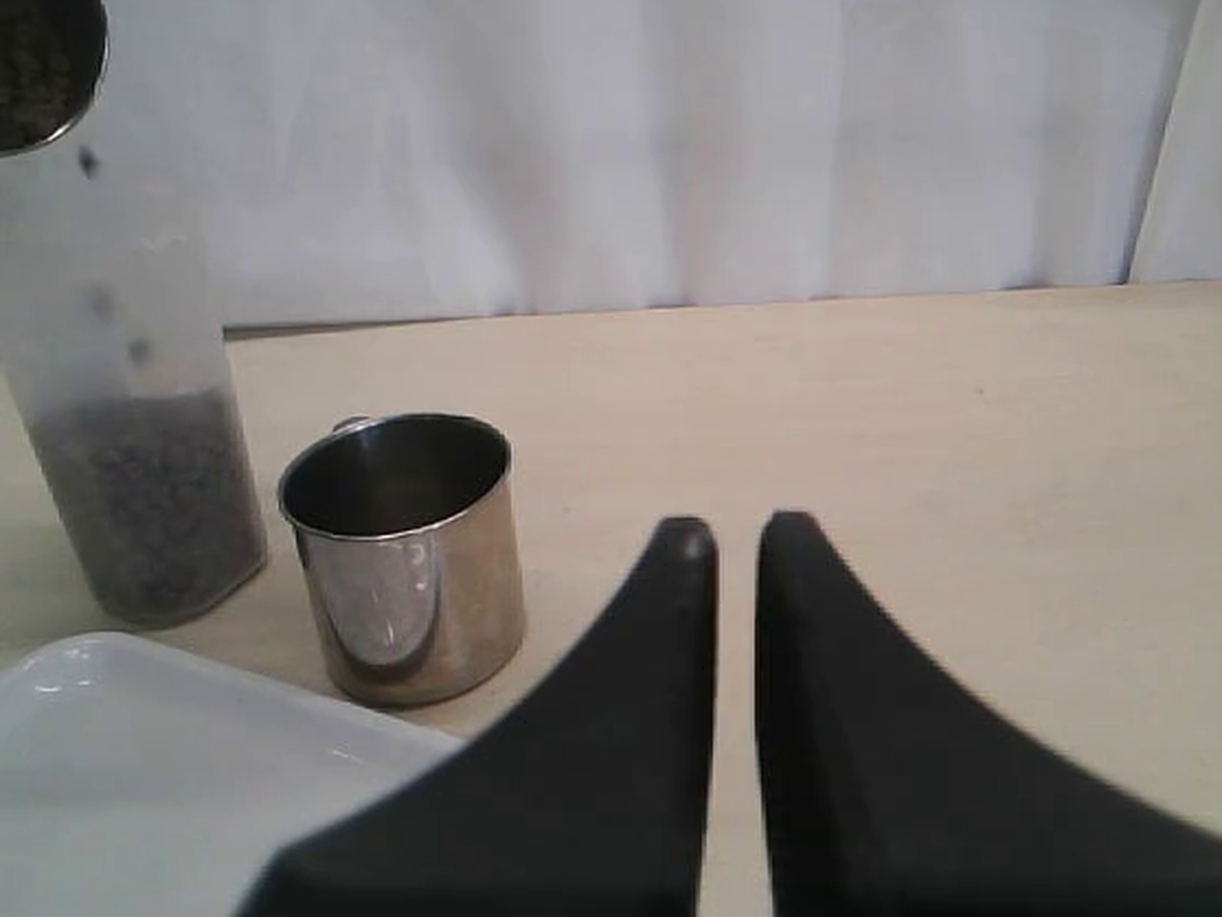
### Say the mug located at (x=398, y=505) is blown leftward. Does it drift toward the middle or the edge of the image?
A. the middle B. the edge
B. the edge

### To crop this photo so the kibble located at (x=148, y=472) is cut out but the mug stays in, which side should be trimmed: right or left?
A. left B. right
A. left

